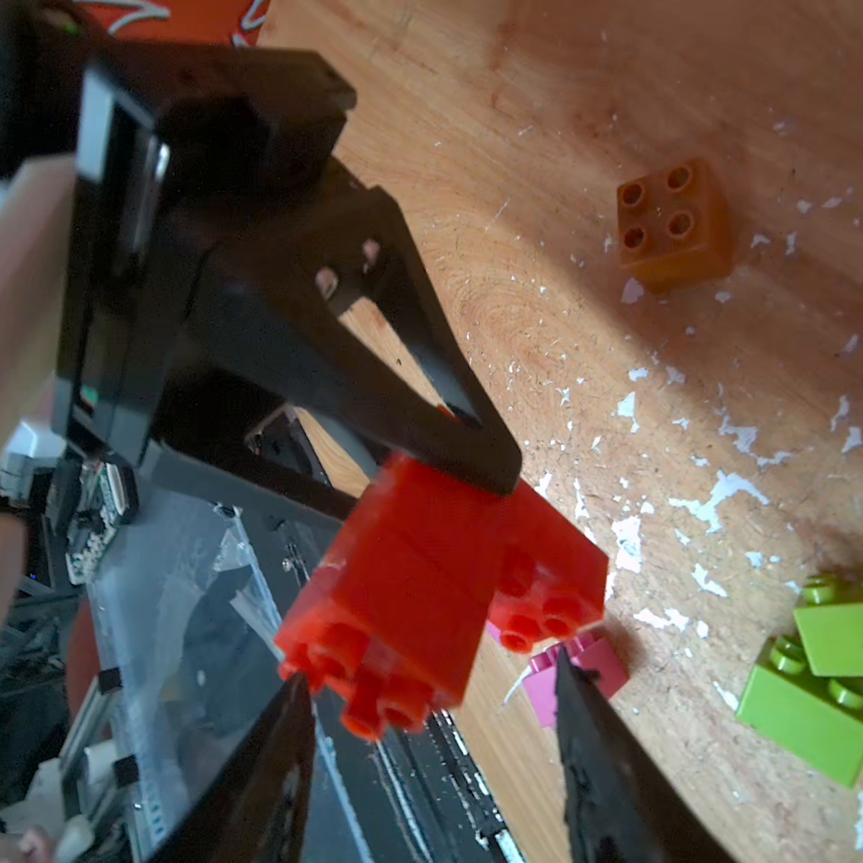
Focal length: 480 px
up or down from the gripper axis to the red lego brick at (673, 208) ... up
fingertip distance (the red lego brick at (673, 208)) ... 17.3 centimeters
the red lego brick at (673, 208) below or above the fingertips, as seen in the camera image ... above
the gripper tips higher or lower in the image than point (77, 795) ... higher
